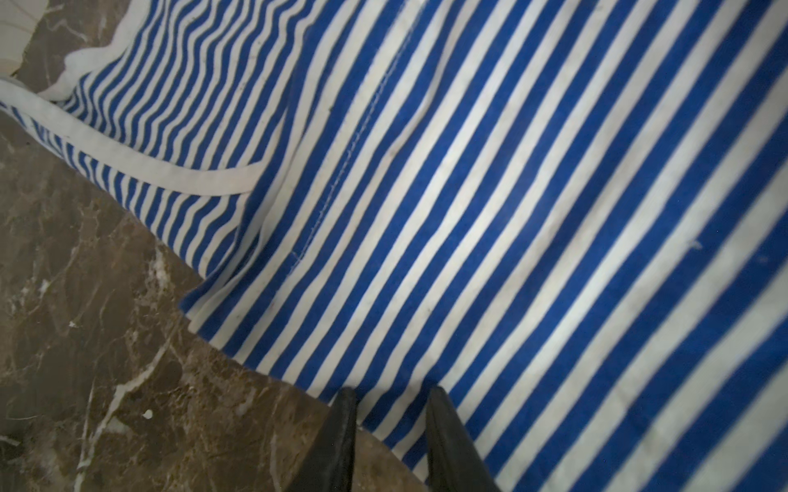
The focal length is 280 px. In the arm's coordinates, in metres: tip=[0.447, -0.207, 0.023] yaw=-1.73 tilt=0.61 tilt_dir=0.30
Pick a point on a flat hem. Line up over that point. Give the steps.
Flat hem: pixel (384, 417)
Where the gripper would land: (396, 393)
Gap right in the image ≈ -0.005 m
Gap up in the image ≈ -0.009 m
Image right, in the arm's axes = (cos(yaw), sin(yaw)) = (cos(-1.73), sin(-1.73)) = (-0.159, -0.987)
Image up, in the arm's axes = (-sin(yaw), cos(yaw)) = (0.987, -0.159)
Move = gap right · image right + gap up · image up = -0.005 · (-0.159, -0.987) + (-0.009) · (0.987, -0.159) = (-0.008, 0.006) m
Target = tip + move = (0.447, -0.207) + (-0.008, 0.006) = (0.439, -0.201) m
Distance to move = √((-0.008)² + 0.006²) = 0.010 m
Lined up already (within 0.02 m)? 0.010 < 0.02, so yes
